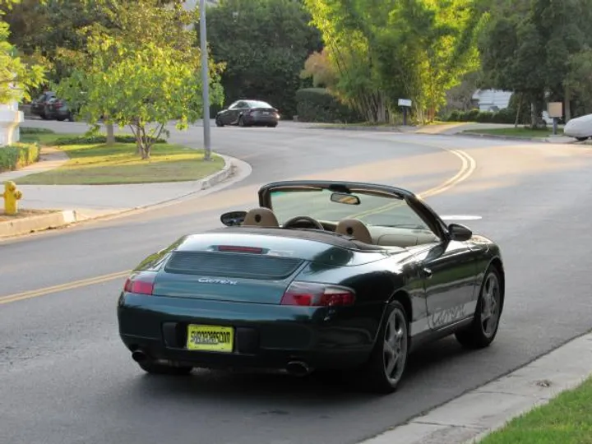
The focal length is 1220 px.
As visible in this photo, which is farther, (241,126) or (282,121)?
(282,121)

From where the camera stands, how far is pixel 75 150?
4194 cm

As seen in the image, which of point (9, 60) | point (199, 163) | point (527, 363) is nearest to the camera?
point (527, 363)

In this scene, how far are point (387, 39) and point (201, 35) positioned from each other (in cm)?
2233

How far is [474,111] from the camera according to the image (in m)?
67.5

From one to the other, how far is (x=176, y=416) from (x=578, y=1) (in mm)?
45882

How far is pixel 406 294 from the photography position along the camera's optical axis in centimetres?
823

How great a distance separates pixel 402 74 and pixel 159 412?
168 ft

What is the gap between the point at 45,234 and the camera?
19625 millimetres

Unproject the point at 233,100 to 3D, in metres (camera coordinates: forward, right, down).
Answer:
(76.81, -3.97, -7.66)

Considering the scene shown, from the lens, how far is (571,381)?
27.6 feet

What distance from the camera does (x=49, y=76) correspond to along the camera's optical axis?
5594cm

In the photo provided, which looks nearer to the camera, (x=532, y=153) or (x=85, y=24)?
(x=532, y=153)

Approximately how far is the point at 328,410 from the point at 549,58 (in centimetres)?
4400

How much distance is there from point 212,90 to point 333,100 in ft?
102

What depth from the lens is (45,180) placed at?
2952 centimetres

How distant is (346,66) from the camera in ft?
206

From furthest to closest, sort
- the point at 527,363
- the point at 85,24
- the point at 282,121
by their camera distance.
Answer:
the point at 282,121 > the point at 85,24 > the point at 527,363

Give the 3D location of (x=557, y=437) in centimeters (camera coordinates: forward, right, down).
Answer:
(614, 132, 109)

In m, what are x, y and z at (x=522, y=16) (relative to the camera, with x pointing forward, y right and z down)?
(53.88, 10.04, -9.09)

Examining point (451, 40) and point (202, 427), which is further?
point (451, 40)

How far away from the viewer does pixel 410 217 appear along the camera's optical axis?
9.30 m

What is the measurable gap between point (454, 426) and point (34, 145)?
32.5 metres
